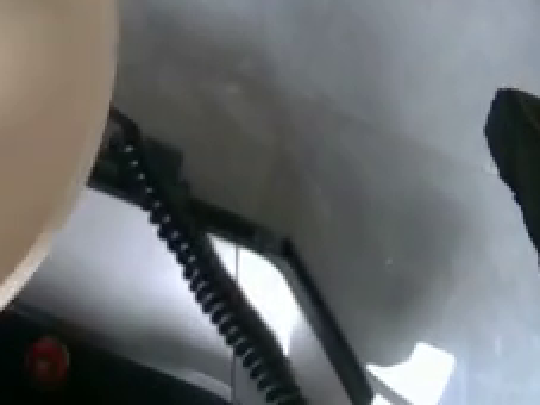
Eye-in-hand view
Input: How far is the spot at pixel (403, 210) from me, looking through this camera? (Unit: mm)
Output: It's 743 mm away.
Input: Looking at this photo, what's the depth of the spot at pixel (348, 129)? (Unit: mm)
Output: About 728 mm from the camera.
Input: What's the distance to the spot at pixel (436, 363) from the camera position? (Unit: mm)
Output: It's 770 mm away.
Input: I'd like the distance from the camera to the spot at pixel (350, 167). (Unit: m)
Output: Roughly 0.735 m from the viewpoint.
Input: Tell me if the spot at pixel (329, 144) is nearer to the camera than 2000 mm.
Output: yes
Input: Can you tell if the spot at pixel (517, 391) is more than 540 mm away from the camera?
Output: yes
